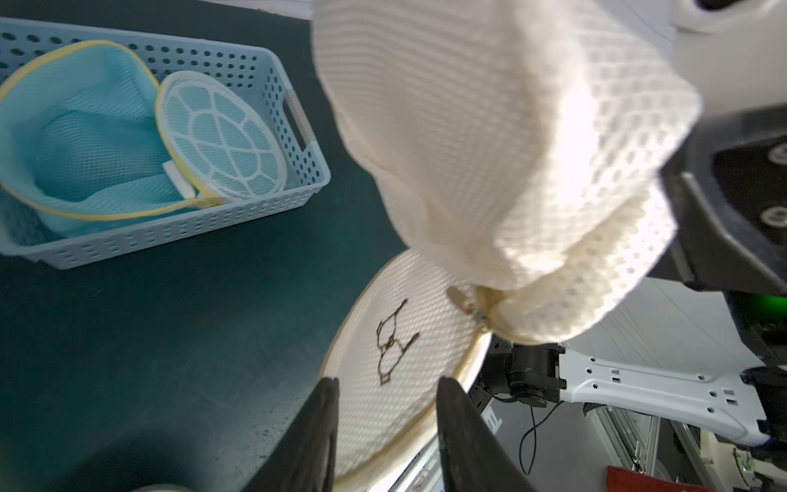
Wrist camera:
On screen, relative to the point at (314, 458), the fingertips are higher.
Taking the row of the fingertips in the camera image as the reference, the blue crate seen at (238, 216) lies above it.
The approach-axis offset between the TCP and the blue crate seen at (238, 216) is 0.262 meters.
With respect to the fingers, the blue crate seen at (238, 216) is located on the left.
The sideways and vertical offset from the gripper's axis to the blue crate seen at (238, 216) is 0.190 meters to the left and 0.048 meters down.
